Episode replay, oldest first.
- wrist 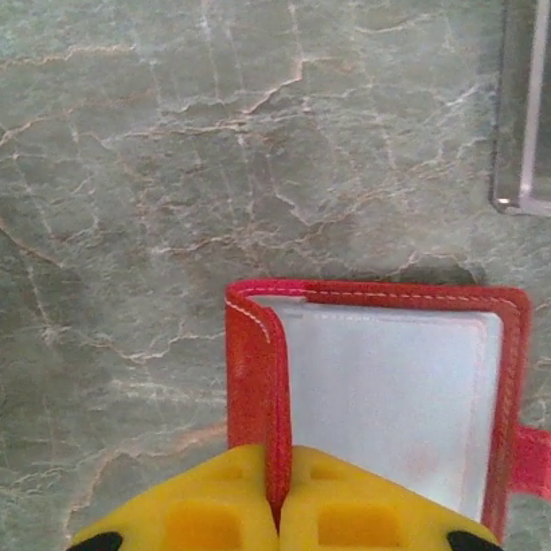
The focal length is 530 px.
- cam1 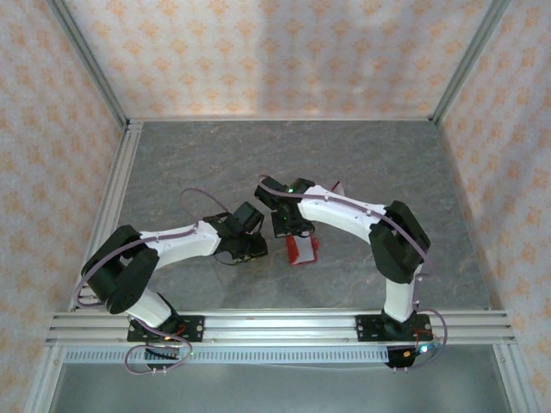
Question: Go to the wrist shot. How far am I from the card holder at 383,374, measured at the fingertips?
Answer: 5.8 centimeters

